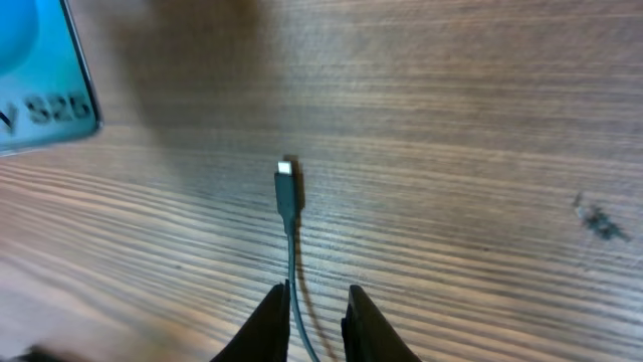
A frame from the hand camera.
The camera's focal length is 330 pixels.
Prompt: By how much should the gripper move forward to bring its tips level with the charger @ (288, 196), in millimetres? Leave out the unit.
Response: 79

Prompt: Does the direction the gripper faces take it within 40 mm of the charger @ (288, 196)?
Response: yes

